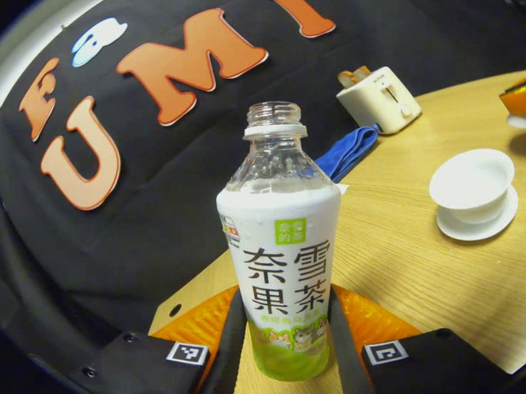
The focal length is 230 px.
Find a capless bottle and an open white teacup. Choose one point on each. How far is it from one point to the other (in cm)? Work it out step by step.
Capless bottle: at (282, 250), depth: about 9.3 cm
Open white teacup: at (471, 184), depth: about 16.3 cm
Offset in the image plane: about 18.2 cm
Depth offset = 16.3 - 9.3 = 7.0 cm
Straight-line distance = sqrt(offset in the image plane^2 + depth offset^2) = sqrt(18.2^2 + 7.0^2) = 19.5 cm
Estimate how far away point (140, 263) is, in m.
0.607
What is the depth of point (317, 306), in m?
0.108
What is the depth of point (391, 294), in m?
0.190
